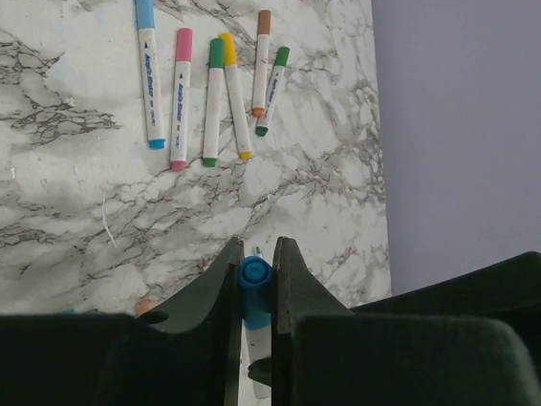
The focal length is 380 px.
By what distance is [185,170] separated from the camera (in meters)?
0.33

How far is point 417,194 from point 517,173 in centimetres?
17.1

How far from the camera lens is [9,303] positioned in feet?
0.71

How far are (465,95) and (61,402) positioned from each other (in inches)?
29.95

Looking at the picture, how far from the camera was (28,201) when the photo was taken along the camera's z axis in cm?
22.7

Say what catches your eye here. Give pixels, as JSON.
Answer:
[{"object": "blue cap", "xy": [254, 282]}]

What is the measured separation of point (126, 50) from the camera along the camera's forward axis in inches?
11.14

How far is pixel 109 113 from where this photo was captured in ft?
0.89

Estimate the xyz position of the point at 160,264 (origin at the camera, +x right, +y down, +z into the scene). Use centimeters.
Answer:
(-8.8, 4.9, 30.2)

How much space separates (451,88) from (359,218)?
11.93 inches

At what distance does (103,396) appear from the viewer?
0.098 feet

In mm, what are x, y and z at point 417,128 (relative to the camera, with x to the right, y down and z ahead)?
(283, -144, 714)

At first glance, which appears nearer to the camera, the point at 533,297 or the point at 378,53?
the point at 533,297

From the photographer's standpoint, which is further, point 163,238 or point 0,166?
point 163,238

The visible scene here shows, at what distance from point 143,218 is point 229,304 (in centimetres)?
22.7

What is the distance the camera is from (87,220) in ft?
0.84

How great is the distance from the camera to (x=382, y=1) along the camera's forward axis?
0.73 meters

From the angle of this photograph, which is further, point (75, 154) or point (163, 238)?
point (163, 238)
